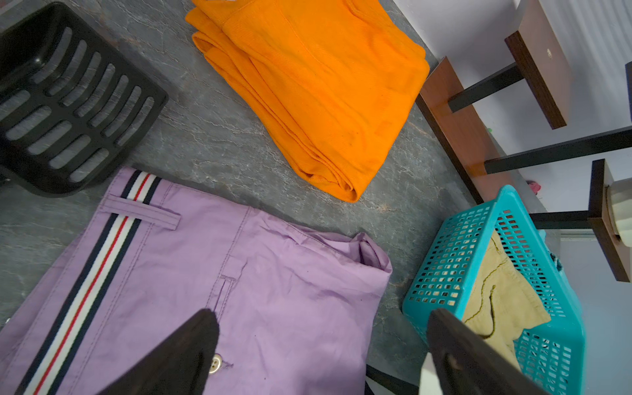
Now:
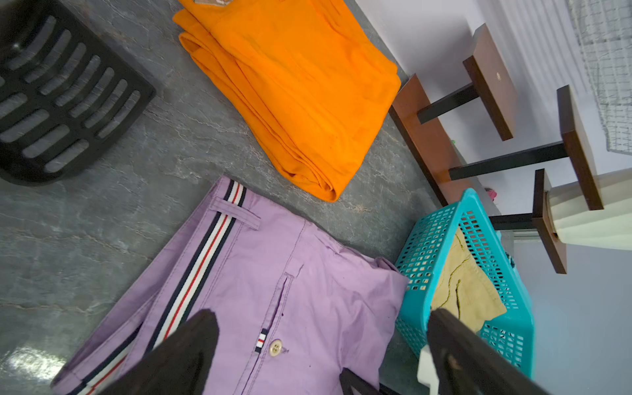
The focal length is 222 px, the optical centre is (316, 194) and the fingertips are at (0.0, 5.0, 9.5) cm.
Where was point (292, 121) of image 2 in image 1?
[309, 118]
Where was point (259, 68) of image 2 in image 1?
[274, 64]
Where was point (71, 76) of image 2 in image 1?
[90, 86]
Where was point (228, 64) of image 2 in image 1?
[241, 62]
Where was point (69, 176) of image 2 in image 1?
[92, 184]
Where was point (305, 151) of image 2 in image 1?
[323, 150]
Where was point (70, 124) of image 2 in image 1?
[91, 133]
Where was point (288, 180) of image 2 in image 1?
[306, 181]
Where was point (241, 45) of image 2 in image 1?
[254, 41]
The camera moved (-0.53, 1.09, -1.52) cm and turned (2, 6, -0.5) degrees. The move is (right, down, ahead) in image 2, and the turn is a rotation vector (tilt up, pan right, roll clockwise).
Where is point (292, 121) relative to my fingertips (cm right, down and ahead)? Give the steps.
Match in image 1: (309, 118)
Lens distortion: small
Corrected for the turn = (309, 118) rotated by (-2, -6, 0.5) degrees = (286, 126)
Shift in x = 286 - 292 = -6 px, too small to triangulate
Estimated depth: about 28.5 cm
Right of the camera: about -3.1 cm
Down from the camera: about -8.8 cm
Offset = (right, down, depth) - fingertips = (-3.1, -8.8, 28.5) - (0.0, 5.0, 9.5) = (-3.1, -13.8, 19.0) cm
Would closing now pinch that exact spot? no
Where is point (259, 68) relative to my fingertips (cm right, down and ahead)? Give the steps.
Match in image 1: (274, 64)
Lens distortion: small
Corrected for the turn = (274, 64) rotated by (-2, -6, 0.5) degrees = (252, 71)
Shift in x = 252 - 259 = -7 px, too small to triangulate
Estimated depth: about 25.8 cm
Right of the camera: about -6.6 cm
Down from the camera: about -13.8 cm
Offset = (right, down, depth) - fingertips = (-6.6, -13.8, 25.8) - (0.0, 5.0, 9.5) = (-6.6, -18.8, 16.3) cm
Would closing now pinch that exact spot? no
